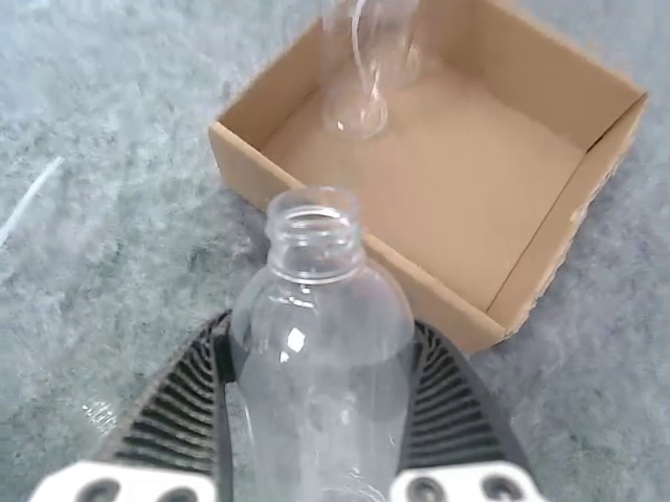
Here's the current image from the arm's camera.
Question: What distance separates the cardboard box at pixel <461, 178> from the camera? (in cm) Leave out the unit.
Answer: 27.7

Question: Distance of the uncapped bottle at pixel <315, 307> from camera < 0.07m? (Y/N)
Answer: N

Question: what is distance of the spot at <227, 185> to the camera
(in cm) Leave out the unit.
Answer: 25.9

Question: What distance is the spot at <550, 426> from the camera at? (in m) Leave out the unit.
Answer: 0.233

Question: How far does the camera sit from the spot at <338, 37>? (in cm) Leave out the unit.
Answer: 26.2

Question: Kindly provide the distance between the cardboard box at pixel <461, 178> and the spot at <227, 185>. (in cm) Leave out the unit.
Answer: 13.4

